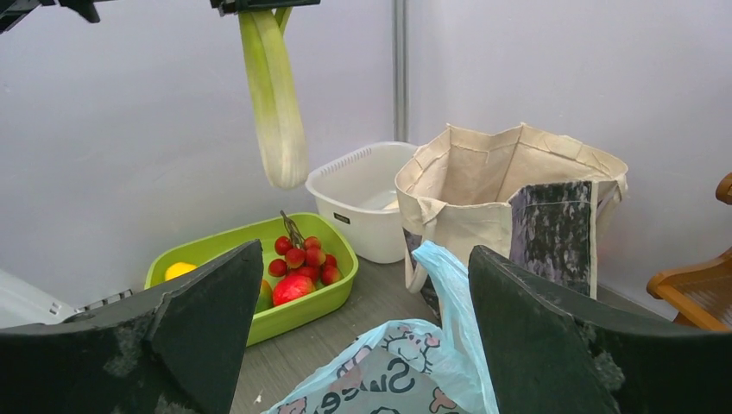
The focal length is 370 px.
**Question:** Estimate the distance between the fingertips and the stalk. Answer in inches. Round it.
**Answer:** About 12 inches

**Question:** How far off is the bag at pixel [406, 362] from whoever took this picture, in inches? Round it.
**Answer:** About 15 inches

**Question:** Where's the bag relative to the claw, left or right?
**Answer:** Right

